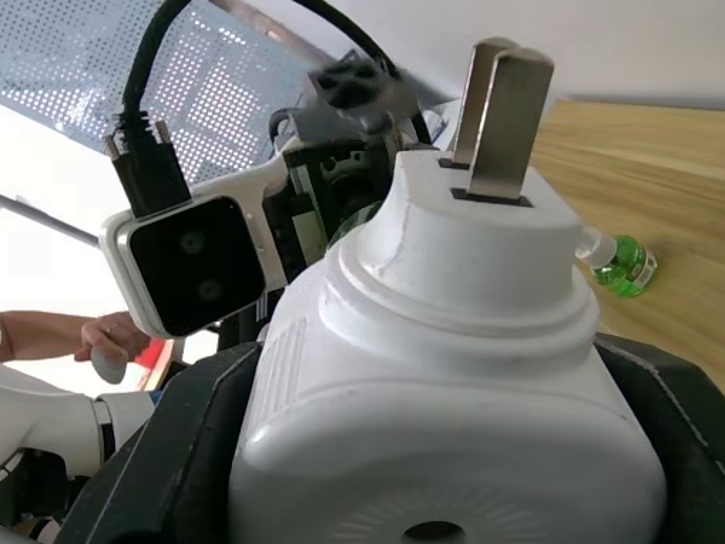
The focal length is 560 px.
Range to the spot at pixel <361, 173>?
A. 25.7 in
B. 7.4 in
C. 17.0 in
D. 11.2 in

B

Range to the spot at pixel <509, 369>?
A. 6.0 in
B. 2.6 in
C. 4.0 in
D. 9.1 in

B

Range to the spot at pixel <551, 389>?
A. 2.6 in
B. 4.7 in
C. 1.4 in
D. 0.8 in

A

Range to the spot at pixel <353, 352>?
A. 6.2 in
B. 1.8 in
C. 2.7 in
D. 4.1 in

C

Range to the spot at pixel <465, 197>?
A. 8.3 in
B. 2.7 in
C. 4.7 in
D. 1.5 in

B

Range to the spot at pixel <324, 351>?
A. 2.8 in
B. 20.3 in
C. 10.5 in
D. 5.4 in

A

